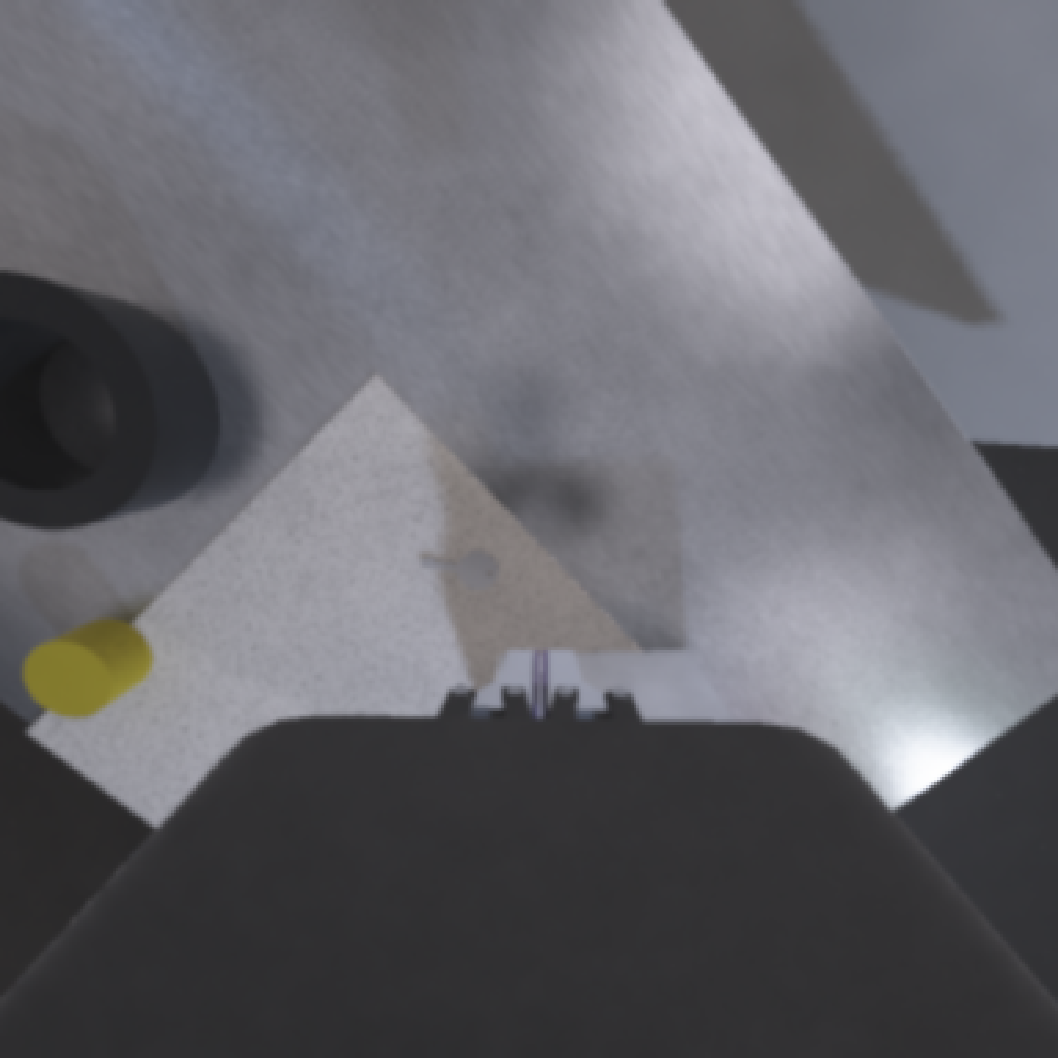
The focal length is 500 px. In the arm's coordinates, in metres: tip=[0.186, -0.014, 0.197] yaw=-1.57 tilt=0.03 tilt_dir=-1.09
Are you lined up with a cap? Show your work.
Cap: at (86, 668)
Spot straight below the gripper: (536, 564)
Error right in the picture: about -0.243 m
Error up in the picture: about -0.052 m
Picture right, in the arm's axes = (cos(yaw), sin(yaw)) = (cos(-1.57), sin(-1.57)) = (0.001, -1.000)
Picture up, in the arm's axes = (-sin(yaw), cos(yaw)) = (1.000, 0.001)
Move = error right * picture right + error up * picture up = -0.243 * (0.001, -1.000) + (-0.052) * (1.000, 0.001) = (-0.052, 0.243) m
New position = tip + move = (0.186, -0.014) + (-0.052, 0.243) = (0.134, 0.229) m
Length of the move = sqrt((-0.052)^2 + 0.243^2) = 0.249 m
Lined up (within 0.02 m)? 0.249 >= 0.02, so no
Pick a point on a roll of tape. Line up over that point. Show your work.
Roll of tape: at (1, 420)
Spot straight below the gripper: (536, 564)
Error right in the picture: about -0.269 m
Error up in the picture: about 0.079 m
Picture right, in the arm's axes = (cos(yaw), sin(yaw)) = (cos(-1.57), sin(-1.57)) = (0.001, -1.000)
Picture up, in the arm's axes = (-sin(yaw), cos(yaw)) = (1.000, 0.001)
Move = error right * picture right + error up * picture up = -0.269 * (0.001, -1.000) + 0.079 * (1.000, 0.001) = (0.079, 0.269) m
New position = tip + move = (0.186, -0.014) + (0.079, 0.269) = (0.265, 0.255) m
Length of the move = sqrt(0.079^2 + 0.269^2) = 0.280 m
Lined up before the move (within 0.02 m)? 0.280 >= 0.02, so no
